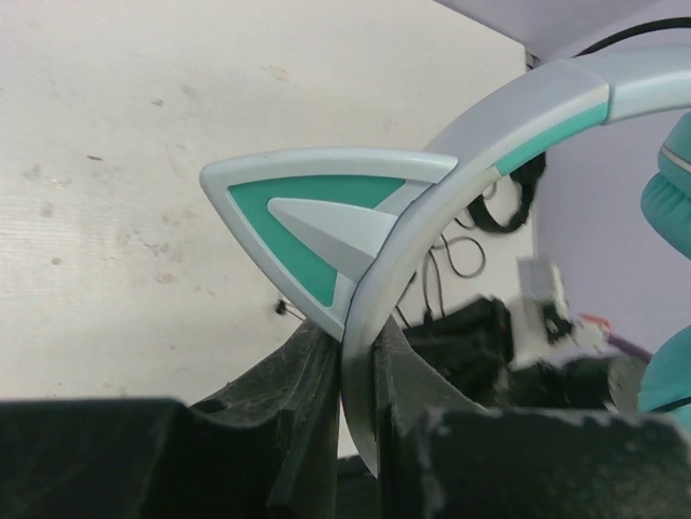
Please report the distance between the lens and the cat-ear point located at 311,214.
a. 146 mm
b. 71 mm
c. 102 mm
c
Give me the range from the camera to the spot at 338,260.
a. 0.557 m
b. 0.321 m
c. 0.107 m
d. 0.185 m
c
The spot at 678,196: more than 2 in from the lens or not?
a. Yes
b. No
a
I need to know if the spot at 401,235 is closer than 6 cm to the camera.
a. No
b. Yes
a
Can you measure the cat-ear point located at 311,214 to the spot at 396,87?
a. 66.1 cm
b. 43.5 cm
a
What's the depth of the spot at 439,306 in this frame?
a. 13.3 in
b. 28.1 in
b
